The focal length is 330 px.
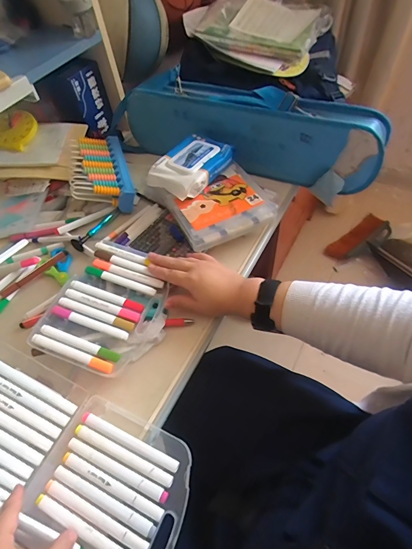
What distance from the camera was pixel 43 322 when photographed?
47.9cm

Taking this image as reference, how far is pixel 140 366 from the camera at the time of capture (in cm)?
47.7

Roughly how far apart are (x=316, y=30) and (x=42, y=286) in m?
0.814

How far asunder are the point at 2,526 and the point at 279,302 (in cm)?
37.1

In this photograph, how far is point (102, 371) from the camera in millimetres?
448

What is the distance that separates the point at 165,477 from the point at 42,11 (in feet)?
2.907

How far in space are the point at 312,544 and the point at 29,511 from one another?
327 mm

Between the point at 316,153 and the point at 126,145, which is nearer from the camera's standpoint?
the point at 316,153

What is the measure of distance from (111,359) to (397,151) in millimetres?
1397

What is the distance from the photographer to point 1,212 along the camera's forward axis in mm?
691

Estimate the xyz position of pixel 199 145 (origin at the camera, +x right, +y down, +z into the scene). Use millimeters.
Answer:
(-12, -240, 613)

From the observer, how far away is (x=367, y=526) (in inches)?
7.77

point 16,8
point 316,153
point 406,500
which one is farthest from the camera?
point 16,8

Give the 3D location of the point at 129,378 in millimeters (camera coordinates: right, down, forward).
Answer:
(-108, 146, 465)

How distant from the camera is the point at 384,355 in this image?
373 millimetres

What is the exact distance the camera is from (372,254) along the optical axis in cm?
116.3

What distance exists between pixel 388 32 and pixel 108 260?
1.061 m

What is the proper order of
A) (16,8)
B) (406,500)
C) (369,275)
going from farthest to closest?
(369,275), (16,8), (406,500)

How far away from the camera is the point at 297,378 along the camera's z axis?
507 millimetres

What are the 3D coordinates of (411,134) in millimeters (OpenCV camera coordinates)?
(770, -525, 1239)

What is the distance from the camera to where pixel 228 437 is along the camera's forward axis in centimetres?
44.1

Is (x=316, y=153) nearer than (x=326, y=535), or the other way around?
(x=326, y=535)
